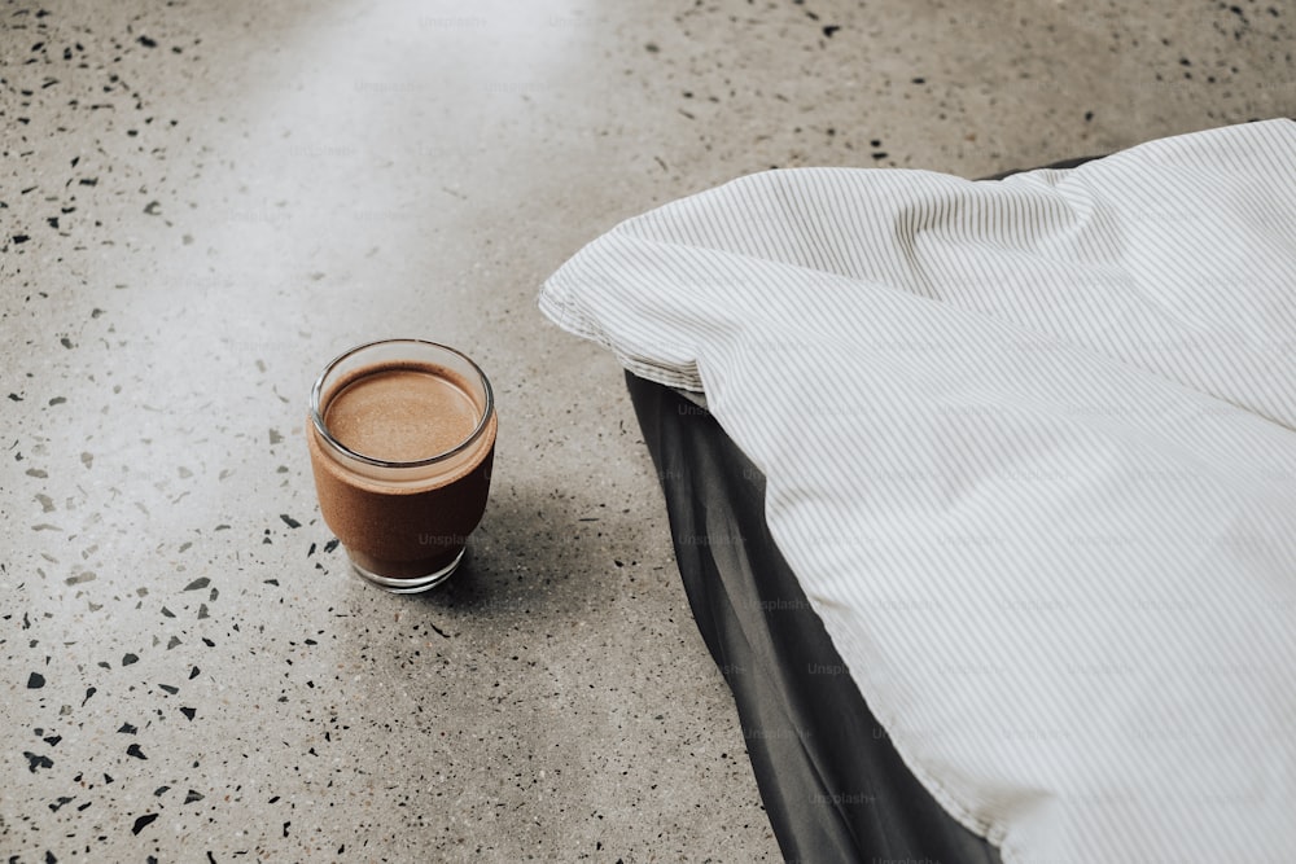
So how far away from us is the glass base in this picture? (in cm) Use a full sentence. -> From where the picture was taken, the glass base is about 82.9 cm away.
From the viewpoint of this shot, is the glass cup under 100 cm away? -> yes
If I'm looking through this camera, how far away is the glass rim? (in cm) Use a full sentence. -> From the look of it, the glass rim is 73.1 cm from the camera.
Measured from the camera, is point <942, 602> farther than point <27, 180>? -> no
